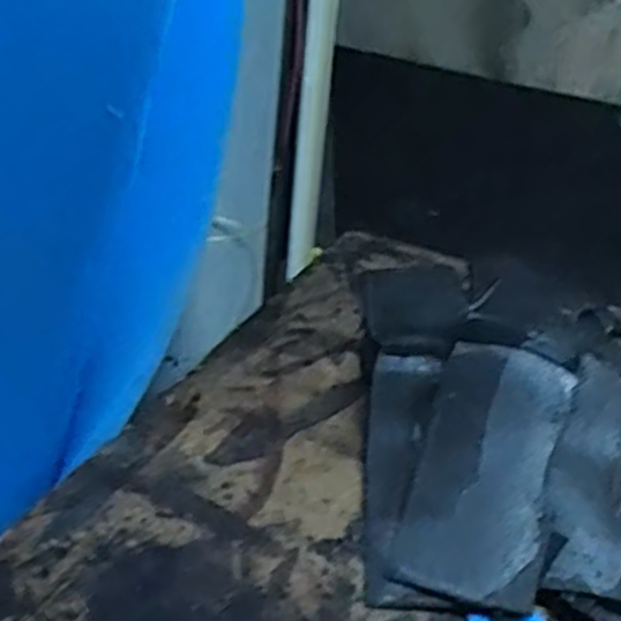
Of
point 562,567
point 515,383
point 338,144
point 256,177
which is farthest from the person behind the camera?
point 338,144

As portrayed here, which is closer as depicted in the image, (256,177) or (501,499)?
(501,499)

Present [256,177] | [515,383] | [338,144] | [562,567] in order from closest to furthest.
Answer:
[562,567]
[515,383]
[256,177]
[338,144]

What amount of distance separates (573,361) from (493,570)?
14.9cm

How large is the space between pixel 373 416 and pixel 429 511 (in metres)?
0.09

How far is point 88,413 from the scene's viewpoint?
0.64 m

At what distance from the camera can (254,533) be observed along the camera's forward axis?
526 millimetres

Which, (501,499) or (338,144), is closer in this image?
(501,499)

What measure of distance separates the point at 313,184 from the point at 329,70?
0.10m

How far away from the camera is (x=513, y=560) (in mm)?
472

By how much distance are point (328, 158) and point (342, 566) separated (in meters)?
0.40

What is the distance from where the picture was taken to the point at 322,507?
0.54m

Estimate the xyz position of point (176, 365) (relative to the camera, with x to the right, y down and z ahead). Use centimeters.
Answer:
(-11.0, 4.5, 69.6)

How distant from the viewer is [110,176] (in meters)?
0.53

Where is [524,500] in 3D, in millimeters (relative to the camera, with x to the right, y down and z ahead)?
(129, 115, 500)

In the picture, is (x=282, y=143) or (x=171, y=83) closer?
(x=171, y=83)

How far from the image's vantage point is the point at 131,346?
2.050ft

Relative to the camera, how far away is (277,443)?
0.59 m

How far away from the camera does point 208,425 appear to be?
0.61 metres

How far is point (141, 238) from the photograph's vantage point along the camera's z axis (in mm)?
574

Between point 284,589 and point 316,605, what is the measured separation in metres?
0.02

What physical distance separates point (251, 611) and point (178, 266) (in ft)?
0.79

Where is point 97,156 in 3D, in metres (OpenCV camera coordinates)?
(-0.128, -0.093, 0.520)
